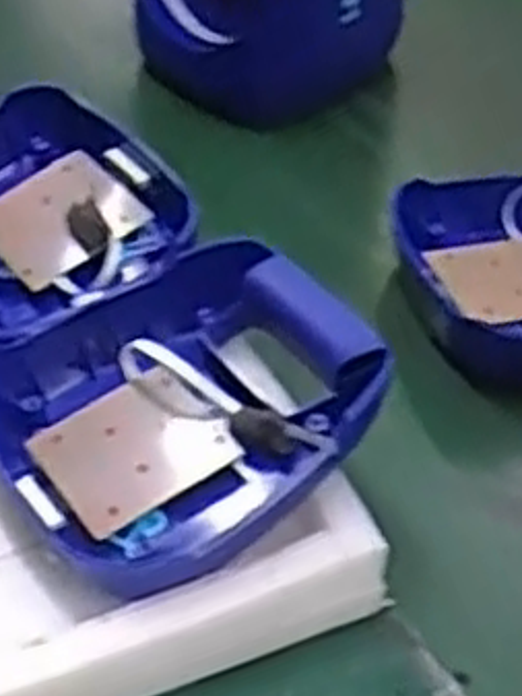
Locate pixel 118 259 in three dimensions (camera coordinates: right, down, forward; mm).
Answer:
(-76, -47, 689)

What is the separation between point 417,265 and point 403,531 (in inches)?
7.97

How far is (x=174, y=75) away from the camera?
100.1cm

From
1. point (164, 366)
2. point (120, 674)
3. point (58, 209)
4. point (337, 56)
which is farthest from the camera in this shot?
point (337, 56)

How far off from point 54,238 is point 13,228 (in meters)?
0.025

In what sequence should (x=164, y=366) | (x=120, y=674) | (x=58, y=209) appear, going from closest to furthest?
(x=120, y=674) → (x=164, y=366) → (x=58, y=209)

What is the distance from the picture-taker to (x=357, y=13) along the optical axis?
0.927 meters

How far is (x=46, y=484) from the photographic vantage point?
603 mm

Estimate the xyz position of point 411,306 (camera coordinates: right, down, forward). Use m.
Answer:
(0.089, -0.024, 0.780)

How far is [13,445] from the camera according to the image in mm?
625

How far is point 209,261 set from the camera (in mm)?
657

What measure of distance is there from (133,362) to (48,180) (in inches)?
6.35

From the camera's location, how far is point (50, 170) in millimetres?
745

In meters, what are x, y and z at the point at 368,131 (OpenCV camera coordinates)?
(0.081, -0.164, 1.009)

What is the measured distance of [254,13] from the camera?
3.024 ft

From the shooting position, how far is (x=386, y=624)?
1.952 ft

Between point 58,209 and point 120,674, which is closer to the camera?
point 120,674

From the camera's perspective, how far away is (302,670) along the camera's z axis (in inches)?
22.39

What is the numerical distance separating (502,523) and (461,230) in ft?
0.736

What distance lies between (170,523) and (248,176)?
49.0 centimetres

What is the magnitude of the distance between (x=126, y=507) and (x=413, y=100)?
588mm

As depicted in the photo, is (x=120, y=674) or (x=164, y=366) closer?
(x=120, y=674)
